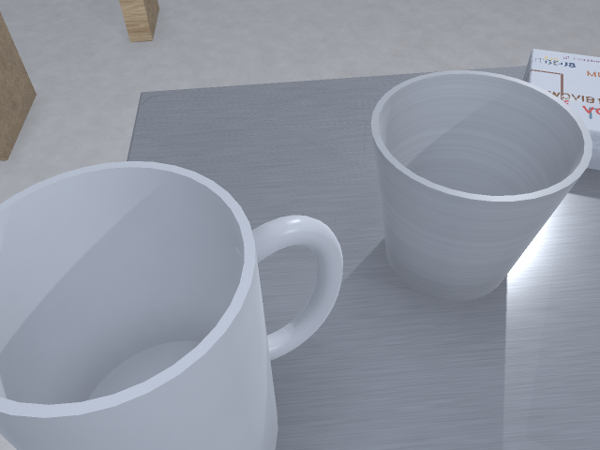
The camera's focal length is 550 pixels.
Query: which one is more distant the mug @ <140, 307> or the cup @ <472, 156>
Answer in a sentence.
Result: My answer is the cup.
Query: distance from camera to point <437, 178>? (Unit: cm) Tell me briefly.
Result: Somewhere near 29.3 centimeters.
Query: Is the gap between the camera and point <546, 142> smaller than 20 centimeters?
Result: Nope.
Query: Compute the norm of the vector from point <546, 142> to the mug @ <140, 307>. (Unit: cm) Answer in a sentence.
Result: They're about 19.3 centimeters apart.
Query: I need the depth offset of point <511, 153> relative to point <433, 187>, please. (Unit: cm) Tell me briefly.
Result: Approximately 6.3 centimeters.
